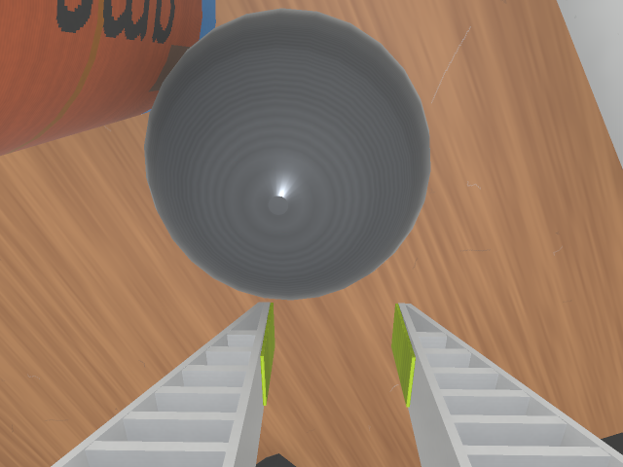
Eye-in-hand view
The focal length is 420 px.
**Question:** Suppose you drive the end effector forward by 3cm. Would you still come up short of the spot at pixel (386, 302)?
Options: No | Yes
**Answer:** Yes

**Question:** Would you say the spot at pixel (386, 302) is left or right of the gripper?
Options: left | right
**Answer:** right

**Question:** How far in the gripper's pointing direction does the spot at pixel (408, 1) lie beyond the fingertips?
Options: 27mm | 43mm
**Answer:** 43mm

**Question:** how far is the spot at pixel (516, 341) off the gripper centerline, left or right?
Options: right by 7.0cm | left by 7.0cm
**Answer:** right by 7.0cm

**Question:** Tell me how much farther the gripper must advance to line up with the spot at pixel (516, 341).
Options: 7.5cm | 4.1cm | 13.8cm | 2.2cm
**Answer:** 4.1cm

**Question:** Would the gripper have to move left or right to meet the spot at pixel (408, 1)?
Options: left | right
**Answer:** right

